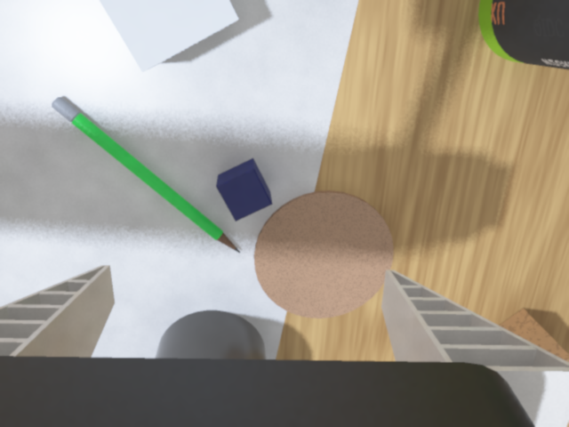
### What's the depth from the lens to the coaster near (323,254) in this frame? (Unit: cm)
Approximately 31.6cm.

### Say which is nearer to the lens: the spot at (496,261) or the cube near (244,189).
The cube near (244,189).

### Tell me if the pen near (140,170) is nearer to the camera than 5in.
No.

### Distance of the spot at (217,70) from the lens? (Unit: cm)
Approximately 27.0cm.

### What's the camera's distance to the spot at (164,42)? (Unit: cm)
Approximately 21.5cm.

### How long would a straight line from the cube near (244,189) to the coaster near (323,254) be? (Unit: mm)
Approximately 78mm.

